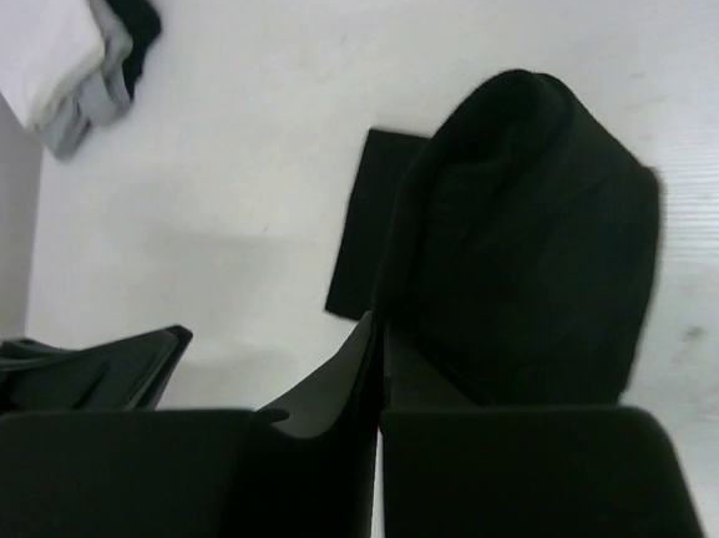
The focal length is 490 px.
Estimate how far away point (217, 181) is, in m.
0.467
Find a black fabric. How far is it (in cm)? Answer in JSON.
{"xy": [389, 152], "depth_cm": 36.9}
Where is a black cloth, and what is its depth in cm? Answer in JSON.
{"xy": [128, 3], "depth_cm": 51.4}
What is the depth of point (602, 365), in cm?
25.8
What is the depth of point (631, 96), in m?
0.302
